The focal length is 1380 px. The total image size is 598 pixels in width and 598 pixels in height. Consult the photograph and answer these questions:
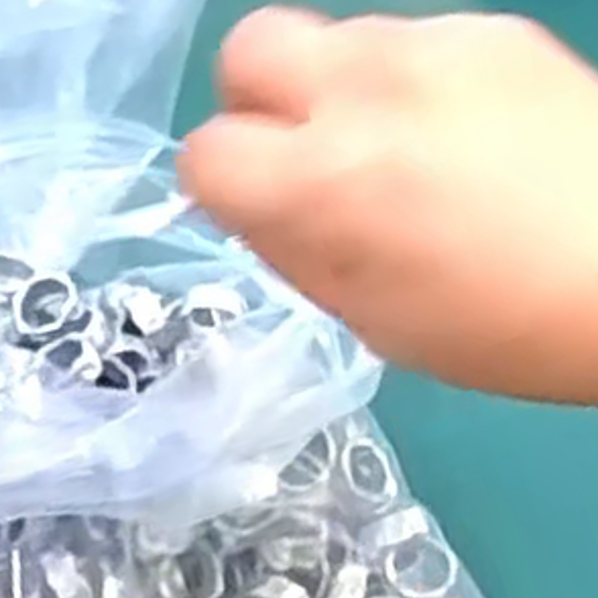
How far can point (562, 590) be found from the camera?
0.398 meters

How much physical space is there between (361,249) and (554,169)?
3.9cm

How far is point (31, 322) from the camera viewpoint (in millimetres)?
421

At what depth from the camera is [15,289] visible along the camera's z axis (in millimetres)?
424

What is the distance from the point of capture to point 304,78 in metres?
0.275

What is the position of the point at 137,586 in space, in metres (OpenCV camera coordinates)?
(-0.042, 0.075, 0.371)

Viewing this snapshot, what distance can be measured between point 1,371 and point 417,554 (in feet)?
0.423

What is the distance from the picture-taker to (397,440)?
420mm

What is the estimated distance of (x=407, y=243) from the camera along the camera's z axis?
0.836ft

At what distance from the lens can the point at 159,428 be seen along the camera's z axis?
0.321 meters

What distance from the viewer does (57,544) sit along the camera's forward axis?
369mm

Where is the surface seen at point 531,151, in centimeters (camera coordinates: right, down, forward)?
(4.4, -2.8, 25.6)

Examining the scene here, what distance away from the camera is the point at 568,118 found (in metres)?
0.262

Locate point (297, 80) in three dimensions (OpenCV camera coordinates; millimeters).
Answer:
(0, -44, 276)
